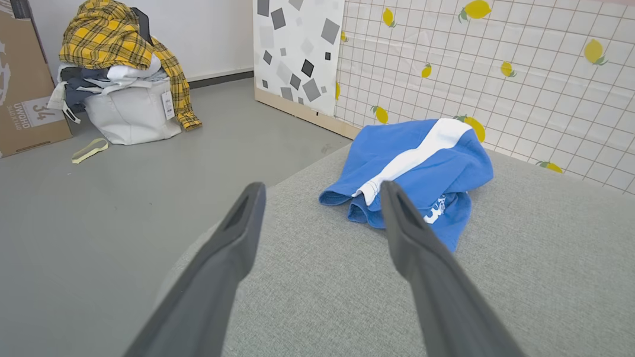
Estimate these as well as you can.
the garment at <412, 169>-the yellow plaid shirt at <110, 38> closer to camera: garment
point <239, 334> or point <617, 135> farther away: point <617, 135>
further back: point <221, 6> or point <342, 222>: point <221, 6>
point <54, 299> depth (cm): 60.9
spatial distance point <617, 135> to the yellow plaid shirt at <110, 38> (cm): 152.2
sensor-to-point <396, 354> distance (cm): 21.0
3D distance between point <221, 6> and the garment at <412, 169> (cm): 172.4
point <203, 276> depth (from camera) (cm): 7.1
